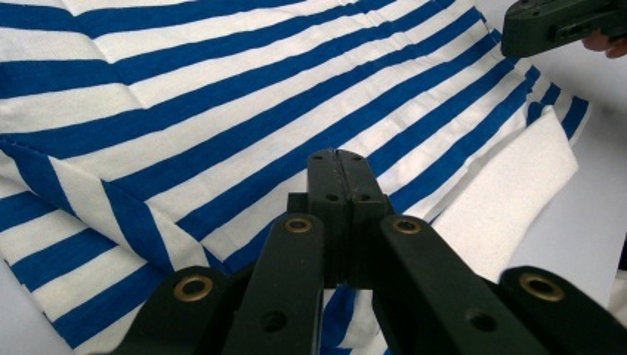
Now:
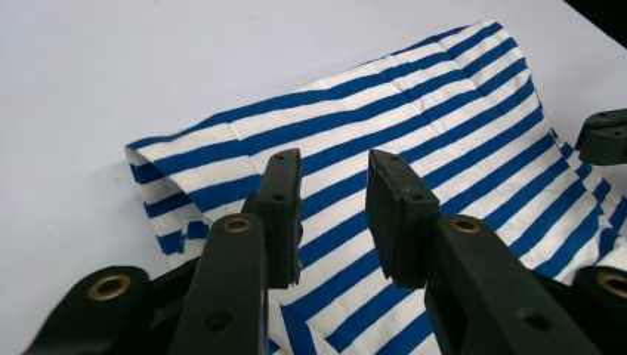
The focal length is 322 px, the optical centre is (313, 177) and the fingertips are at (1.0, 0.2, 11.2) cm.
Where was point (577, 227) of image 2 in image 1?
[504, 99]
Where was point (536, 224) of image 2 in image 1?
[459, 96]
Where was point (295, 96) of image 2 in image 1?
out of view
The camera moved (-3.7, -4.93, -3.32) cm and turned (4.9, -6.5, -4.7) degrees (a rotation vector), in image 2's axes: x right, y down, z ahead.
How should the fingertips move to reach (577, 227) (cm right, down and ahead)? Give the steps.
Match in image 1: (504, 99)
Lens distortion: small
With the camera's turn undone = (504, 99) rotated by (-4.9, 6.5, 4.7) degrees = (559, 141)
Shift in y = 141 − 227 = -86 px
Pixels from centre = 141 − 177 = -36 px
Depth = (focal length × move down − pixels from centre × move ahead) / shift = (322 × (-4.93) − (-36) × (-3.32)) / (-86) = (-1587.46 − 119.52) / (-86) = -1706.98 / (-86) = 19.8 cm
Right of the camera ≈ 16.4 cm
Down from the camera ≈ 3.1 cm
From the fingertips = (right, down, depth) − fingertips = (16.4, 3.1, 19.8) − (1.0, 0.2, 11.2) = (15.4, 2.9, 8.6) cm
Is that point where the fingertips would close? no
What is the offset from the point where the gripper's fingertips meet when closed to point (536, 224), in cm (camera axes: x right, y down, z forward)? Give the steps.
Match in image 1: (459, 96)
Lens distortion: small
With the camera's turn undone = (459, 96) rotated by (-4.9, 6.5, 4.7) degrees = (508, 135)
Shift in y = 135 − 224 = -89 px
Pixels from centre = 135 − 177 = -42 px
Depth = (focal length × move down − pixels from centre × move ahead) / shift = (322 × (-4.93) − (-42) × (-3.32)) / (-89) = (-1587.46 − 139.44) / (-89) = -1726.9 / (-89) = 19.4 cm
Right of the camera ≈ 13.6 cm
Down from the camera ≈ 2.8 cm
From the fingertips = (right, down, depth) − fingertips = (13.6, 2.8, 19.4) − (1.0, 0.2, 11.2) = (12.6, 2.6, 8.2) cm
Is that point where the fingertips would close? no
